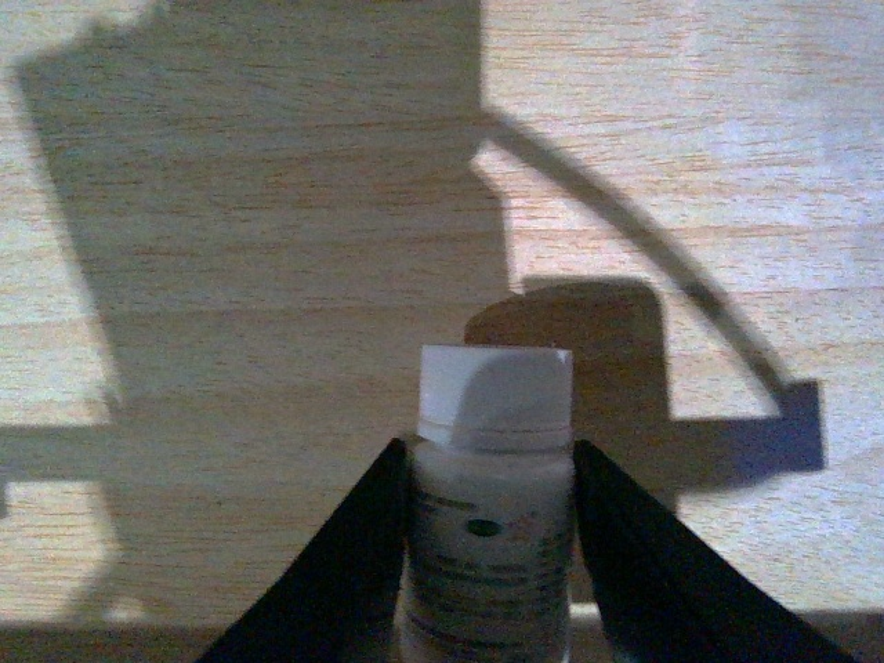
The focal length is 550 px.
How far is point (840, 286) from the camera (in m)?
0.108
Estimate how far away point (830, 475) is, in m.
0.110
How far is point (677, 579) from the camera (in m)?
0.067
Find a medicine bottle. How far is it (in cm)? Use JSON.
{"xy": [492, 466], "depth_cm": 8.6}
